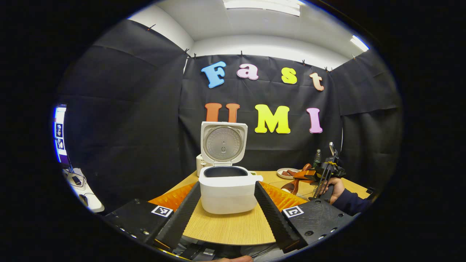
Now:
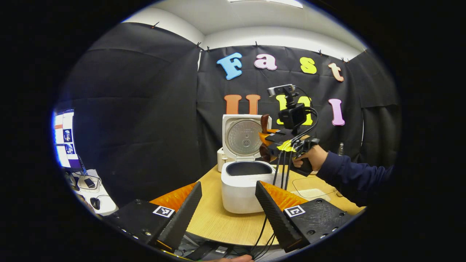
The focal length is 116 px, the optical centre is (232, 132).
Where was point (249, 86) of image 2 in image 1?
[229, 95]
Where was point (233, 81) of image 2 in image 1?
[215, 89]
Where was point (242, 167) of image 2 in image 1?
[219, 171]
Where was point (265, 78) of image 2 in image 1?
[246, 87]
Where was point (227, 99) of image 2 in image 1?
[208, 107]
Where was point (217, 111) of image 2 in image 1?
[197, 119]
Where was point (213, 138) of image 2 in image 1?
[193, 145]
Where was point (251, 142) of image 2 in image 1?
[228, 148]
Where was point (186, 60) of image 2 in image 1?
[173, 66]
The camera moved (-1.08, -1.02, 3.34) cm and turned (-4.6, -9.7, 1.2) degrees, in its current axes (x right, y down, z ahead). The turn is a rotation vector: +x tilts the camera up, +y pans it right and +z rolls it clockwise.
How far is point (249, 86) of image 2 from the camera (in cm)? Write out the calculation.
Same point in image 1: (229, 95)
Lens distortion: too large to triangulate
Estimated depth: about 90.4 cm
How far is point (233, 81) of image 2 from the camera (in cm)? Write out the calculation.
Same point in image 1: (215, 89)
Lens distortion: too large to triangulate
Estimated depth: about 92.6 cm
